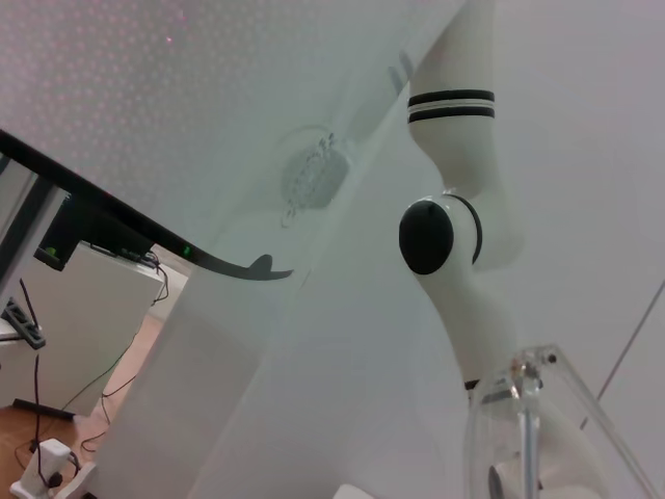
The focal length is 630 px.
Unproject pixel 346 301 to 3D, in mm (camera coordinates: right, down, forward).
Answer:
(9, 64, 786)

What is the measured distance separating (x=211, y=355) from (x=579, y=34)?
987mm

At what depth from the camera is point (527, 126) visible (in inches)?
30.64

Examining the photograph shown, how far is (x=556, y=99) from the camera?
77.5 centimetres

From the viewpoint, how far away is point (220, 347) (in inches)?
55.03

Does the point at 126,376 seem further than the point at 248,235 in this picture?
Yes

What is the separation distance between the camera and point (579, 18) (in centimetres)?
77.6

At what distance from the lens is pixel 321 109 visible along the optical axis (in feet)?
0.799

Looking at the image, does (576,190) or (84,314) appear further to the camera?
(84,314)

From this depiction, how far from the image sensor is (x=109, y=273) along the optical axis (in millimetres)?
1763

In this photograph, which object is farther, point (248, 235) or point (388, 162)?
point (388, 162)

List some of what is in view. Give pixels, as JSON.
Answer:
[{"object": "glasses", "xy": [551, 417]}]

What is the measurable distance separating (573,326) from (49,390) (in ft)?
4.942

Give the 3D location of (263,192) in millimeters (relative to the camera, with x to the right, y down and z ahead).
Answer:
(-28, -22, 235)

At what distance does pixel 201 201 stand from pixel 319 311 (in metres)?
0.596

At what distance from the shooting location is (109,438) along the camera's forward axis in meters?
1.480

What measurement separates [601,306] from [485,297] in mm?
416

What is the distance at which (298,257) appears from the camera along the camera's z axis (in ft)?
1.061
